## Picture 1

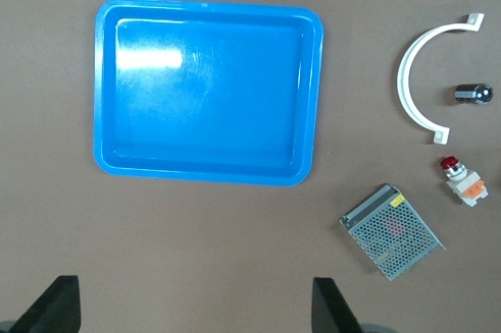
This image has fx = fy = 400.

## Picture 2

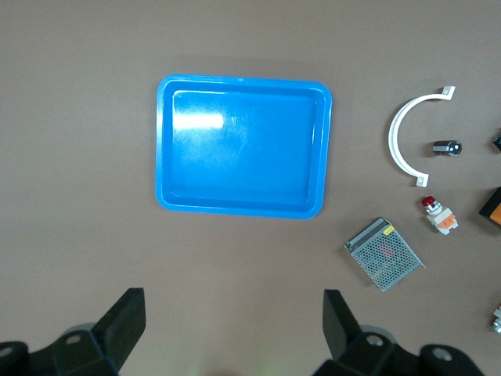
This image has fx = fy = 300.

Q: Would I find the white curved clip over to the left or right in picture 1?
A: Right.
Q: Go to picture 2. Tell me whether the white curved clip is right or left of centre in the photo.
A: Right.
